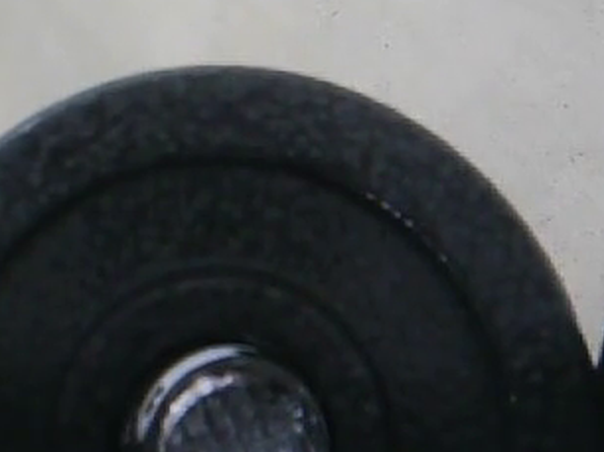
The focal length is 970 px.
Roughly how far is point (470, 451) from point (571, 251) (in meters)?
0.241

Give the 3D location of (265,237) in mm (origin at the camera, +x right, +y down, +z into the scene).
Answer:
(-4, 1, 102)

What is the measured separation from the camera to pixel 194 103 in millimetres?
98

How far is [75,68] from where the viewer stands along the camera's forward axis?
531mm

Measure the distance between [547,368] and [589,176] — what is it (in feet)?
0.806

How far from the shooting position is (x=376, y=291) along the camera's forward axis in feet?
0.340

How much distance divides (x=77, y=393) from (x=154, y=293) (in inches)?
0.52

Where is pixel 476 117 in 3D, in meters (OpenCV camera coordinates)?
(0.066, -0.041, 0.371)

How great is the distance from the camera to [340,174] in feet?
0.329

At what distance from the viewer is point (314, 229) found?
0.334ft

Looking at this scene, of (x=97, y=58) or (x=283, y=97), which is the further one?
(x=97, y=58)

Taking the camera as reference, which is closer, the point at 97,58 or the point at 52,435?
the point at 52,435

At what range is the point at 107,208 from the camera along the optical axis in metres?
0.099

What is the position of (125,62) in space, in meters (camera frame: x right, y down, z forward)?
(-0.094, -0.087, 0.507)

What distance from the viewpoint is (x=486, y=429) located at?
4.23 inches

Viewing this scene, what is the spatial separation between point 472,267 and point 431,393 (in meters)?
0.014

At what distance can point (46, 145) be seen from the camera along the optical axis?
0.098m

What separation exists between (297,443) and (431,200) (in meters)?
0.028

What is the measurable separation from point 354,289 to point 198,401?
0.020m

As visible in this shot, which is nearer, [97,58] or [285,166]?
[285,166]

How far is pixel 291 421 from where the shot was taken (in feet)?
0.334
